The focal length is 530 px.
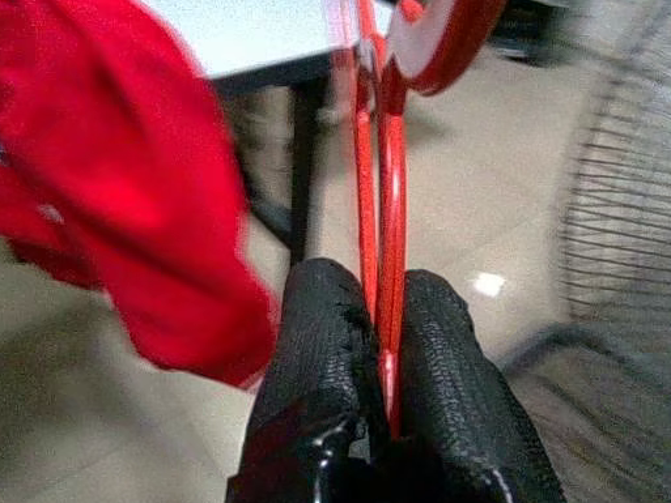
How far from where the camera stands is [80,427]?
86.3 centimetres

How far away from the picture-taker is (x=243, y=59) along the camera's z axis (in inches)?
12.36

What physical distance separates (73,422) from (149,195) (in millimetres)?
805

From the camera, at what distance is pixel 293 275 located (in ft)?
0.277

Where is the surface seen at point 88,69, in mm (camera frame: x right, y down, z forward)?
(-105, -77, 217)

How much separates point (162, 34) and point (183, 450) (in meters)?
0.751

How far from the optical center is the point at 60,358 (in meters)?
0.949

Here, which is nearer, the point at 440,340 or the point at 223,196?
the point at 440,340

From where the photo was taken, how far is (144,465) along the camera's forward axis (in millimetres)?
831

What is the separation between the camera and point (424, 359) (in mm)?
67

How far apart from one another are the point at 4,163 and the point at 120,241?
0.179ft

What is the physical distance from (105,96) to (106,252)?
0.221 ft

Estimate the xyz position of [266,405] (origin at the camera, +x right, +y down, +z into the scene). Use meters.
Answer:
(-0.008, 0.018, 0.063)

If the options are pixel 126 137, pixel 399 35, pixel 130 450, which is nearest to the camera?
pixel 399 35

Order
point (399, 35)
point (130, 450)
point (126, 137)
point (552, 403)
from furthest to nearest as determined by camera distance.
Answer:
point (130, 450), point (552, 403), point (126, 137), point (399, 35)

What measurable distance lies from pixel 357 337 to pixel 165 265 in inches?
6.45

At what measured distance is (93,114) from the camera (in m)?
0.213

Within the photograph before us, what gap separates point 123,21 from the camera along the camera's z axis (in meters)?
0.251

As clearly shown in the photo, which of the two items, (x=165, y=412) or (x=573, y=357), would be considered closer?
(x=573, y=357)

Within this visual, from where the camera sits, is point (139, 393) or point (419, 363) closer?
point (419, 363)

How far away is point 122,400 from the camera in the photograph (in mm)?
903

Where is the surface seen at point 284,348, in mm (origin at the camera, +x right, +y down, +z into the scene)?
(-7, 12, 68)

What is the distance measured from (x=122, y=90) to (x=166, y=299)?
9.0cm
